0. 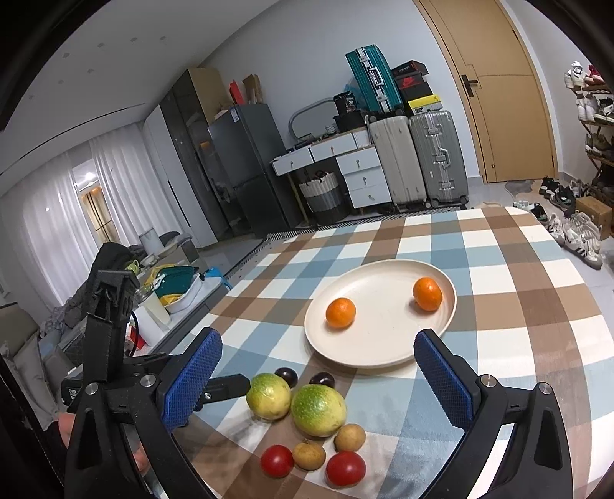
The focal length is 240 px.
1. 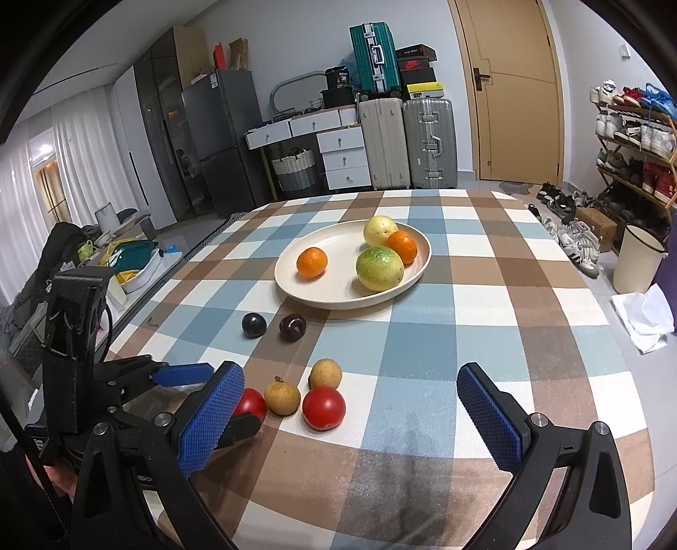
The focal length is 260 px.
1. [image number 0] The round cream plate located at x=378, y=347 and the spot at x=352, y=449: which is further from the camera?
round cream plate located at x=378, y=347
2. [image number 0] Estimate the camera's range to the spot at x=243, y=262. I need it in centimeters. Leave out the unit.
211.7
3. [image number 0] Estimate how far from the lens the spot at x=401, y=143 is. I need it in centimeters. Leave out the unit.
150.4
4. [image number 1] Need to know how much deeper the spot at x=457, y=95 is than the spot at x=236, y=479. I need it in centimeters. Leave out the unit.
142.3
